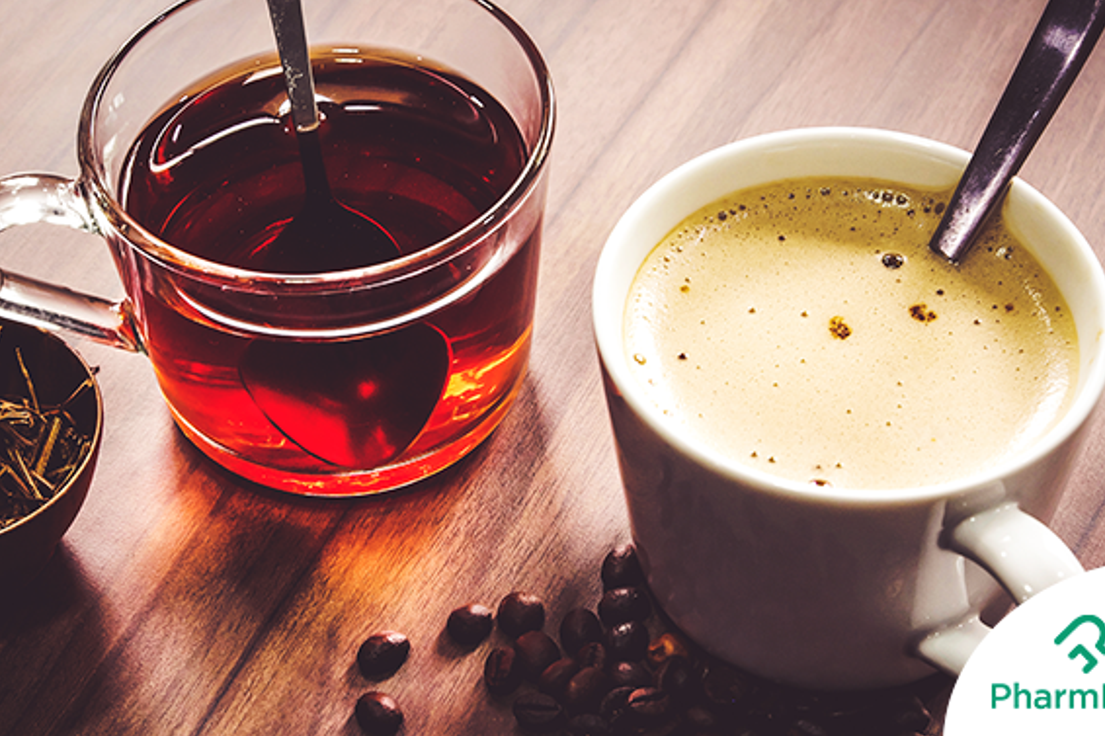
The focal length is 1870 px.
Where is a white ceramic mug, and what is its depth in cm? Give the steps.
Pixel: (834, 539)
Endpoints: (818, 129), (854, 688)
Size in the image = √((854 - 818)² + (688 - 129)²) = 560 px
Physical size ≈ 9.4 cm
Distance = focal length · physical size / size in the image = 1870 · 9.4 / 560 = 31.4 cm
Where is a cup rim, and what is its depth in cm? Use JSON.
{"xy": [776, 483], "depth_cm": 29.2}
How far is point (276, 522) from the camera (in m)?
0.373
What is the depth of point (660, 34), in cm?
45.4
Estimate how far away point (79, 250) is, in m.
0.416
